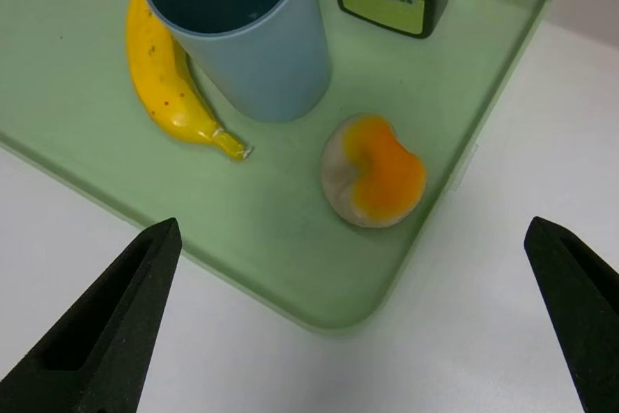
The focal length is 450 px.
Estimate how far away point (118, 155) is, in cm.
30.0
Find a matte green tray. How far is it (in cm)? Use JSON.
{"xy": [21, 70], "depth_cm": 32.2}
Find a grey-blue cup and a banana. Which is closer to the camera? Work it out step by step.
Grey-blue cup: at (251, 38), depth ~ 18.4 cm
Banana: at (177, 110), depth ~ 26.6 cm
Compare the depths: 18.4 < 26.6
Closer: grey-blue cup
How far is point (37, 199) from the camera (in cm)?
30.8
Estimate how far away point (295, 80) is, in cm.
23.6
